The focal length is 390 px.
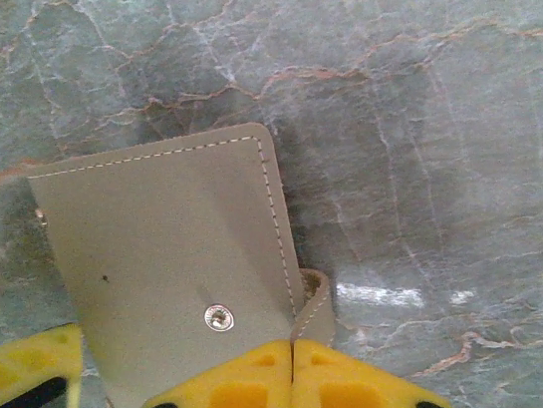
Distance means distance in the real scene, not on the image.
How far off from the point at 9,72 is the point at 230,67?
0.245ft

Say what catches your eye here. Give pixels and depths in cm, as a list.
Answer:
- card holder (160, 245): 11.0 cm
- metal snap (218, 318): 11.1 cm

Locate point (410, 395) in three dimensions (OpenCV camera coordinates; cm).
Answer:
(2.4, 3.2, 6.3)

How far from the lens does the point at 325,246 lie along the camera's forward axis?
0.396 feet

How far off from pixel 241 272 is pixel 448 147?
0.07 meters

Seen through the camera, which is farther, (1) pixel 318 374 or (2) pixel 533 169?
(2) pixel 533 169

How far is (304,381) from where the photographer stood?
0.07 m

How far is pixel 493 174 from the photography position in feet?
0.34

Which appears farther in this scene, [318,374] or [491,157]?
[491,157]

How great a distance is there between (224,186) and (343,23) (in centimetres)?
5.3

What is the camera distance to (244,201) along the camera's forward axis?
10.0cm

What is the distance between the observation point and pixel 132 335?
0.408 feet

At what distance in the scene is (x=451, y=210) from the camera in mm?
108

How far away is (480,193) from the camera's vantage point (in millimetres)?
105

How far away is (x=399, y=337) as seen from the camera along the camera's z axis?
0.12 m

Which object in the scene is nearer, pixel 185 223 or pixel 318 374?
pixel 318 374

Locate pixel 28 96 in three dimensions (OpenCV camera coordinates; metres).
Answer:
(-0.079, -0.035, 0.131)

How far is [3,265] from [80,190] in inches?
2.67
